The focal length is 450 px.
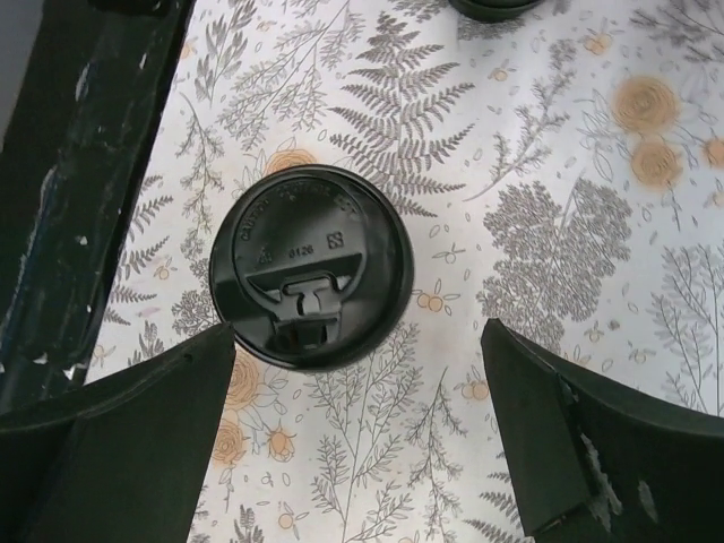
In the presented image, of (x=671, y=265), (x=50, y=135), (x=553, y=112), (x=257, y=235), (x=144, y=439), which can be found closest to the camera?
(x=144, y=439)

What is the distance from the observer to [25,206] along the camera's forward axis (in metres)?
0.344

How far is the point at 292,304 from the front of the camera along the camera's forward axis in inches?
6.98

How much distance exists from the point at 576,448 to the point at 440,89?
0.906 feet

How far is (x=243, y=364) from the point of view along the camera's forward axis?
30.1 centimetres

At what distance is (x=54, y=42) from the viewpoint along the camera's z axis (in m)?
0.362

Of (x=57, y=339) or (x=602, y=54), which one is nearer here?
(x=602, y=54)

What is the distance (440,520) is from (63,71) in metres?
0.437

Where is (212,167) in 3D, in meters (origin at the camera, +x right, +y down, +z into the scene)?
(-0.110, -0.079, 0.325)

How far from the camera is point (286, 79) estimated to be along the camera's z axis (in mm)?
326

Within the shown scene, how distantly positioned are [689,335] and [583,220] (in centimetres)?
9.2

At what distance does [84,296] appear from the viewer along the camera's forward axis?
329 mm

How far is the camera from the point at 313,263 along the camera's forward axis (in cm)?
18.1

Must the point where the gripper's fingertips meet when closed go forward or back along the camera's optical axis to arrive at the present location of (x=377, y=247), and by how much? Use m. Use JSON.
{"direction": "forward", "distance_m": 0.029}

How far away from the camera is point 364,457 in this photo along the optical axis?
0.925 feet

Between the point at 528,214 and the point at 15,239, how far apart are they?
380mm

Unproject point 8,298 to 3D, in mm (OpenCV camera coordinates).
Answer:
(-269, 16, 334)

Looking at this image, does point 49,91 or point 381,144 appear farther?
point 49,91

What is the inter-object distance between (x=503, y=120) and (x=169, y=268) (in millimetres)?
256

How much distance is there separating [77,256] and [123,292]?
0.170 ft

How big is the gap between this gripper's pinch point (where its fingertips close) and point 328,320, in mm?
27

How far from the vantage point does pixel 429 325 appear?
0.287m

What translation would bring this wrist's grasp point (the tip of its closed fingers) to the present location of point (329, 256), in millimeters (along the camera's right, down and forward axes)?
(-12, -27, 31)

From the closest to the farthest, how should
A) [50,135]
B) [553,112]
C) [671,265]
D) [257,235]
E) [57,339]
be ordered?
[257,235]
[671,265]
[553,112]
[57,339]
[50,135]

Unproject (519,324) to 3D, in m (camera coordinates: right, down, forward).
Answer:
(0.099, 0.030, 0.279)

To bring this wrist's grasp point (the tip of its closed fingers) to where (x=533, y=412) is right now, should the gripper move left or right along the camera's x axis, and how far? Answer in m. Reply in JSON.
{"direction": "right", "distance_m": 0.042}

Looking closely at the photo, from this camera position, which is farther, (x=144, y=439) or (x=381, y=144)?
(x=381, y=144)
